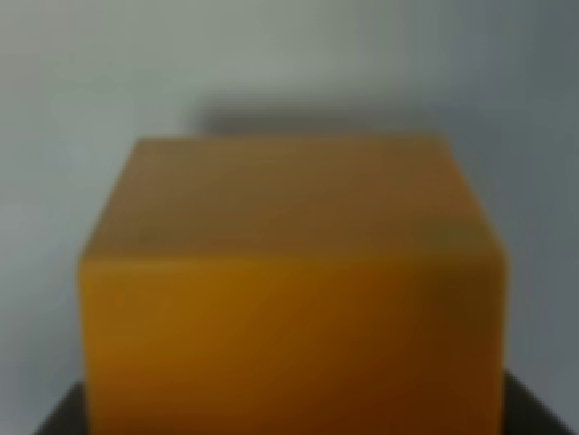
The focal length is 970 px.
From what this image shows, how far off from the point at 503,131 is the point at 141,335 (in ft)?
0.22

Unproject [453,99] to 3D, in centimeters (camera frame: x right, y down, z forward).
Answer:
(2.2, -1.6, 13.3)

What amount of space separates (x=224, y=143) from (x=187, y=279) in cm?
3.2

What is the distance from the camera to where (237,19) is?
0.12 meters

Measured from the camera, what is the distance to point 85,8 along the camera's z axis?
12.3 centimetres

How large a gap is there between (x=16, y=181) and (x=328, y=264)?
0.06 metres

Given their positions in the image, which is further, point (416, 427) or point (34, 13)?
point (34, 13)

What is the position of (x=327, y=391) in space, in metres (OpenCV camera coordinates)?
(0.003, 0.016, 0.091)

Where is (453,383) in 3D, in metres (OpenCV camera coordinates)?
(0.015, 0.015, 0.092)

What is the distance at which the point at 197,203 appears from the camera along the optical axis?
9.9cm

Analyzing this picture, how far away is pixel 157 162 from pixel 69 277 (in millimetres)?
38

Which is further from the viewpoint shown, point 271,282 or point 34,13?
point 34,13

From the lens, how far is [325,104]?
132 millimetres

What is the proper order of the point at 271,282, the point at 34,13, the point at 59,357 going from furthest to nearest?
the point at 59,357, the point at 34,13, the point at 271,282

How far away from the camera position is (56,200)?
0.443 feet

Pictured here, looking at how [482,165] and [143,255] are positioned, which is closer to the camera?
[143,255]

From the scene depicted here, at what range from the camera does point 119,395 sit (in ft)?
0.30

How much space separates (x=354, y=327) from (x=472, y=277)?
0.01 m

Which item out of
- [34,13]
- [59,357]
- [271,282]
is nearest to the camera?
[271,282]

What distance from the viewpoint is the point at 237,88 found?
0.13 metres

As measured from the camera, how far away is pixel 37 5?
0.12 m

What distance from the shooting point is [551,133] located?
13.7 cm
